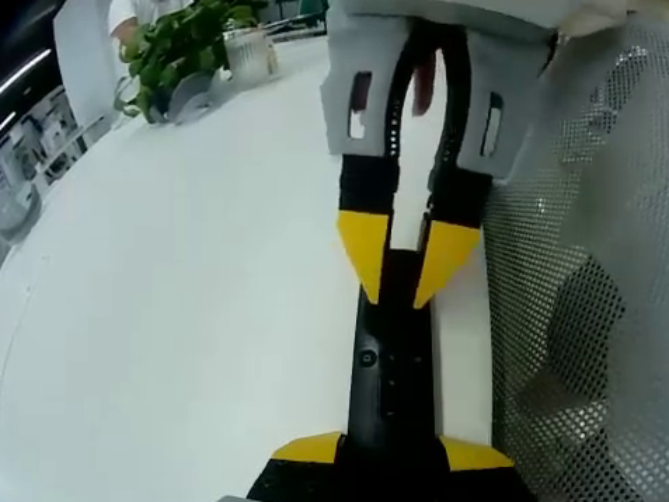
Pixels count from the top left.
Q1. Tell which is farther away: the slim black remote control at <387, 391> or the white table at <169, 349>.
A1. white table

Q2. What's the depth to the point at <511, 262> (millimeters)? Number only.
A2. 164

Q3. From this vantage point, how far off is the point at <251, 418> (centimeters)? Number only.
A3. 12.9

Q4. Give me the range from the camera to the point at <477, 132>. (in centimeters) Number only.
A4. 9.8

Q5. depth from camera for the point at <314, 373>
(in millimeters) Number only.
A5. 141

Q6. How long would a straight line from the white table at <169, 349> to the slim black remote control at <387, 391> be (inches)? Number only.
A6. 5.5

